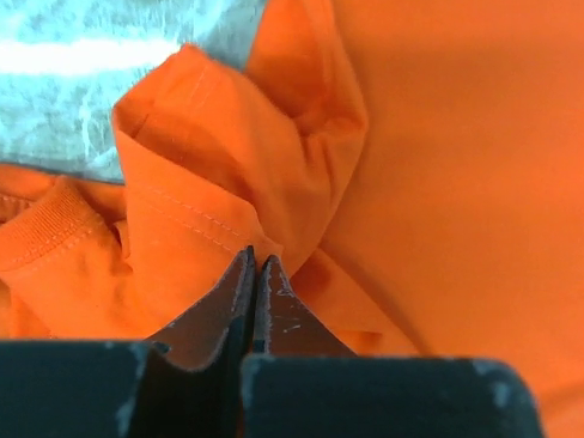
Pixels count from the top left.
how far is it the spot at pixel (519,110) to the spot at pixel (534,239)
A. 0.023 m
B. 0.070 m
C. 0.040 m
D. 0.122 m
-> B. 0.070 m
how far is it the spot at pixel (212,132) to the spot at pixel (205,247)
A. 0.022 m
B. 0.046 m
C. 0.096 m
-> B. 0.046 m
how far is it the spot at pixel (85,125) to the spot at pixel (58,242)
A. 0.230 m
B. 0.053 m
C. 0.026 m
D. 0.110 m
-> B. 0.053 m
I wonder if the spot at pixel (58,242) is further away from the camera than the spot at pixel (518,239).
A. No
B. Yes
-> A. No
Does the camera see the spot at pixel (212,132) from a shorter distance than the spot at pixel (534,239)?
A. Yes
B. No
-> A. Yes
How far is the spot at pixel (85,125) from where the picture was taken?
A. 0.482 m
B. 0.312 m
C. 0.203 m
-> C. 0.203 m
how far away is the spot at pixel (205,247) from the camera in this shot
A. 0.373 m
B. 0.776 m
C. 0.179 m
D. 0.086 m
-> C. 0.179 m
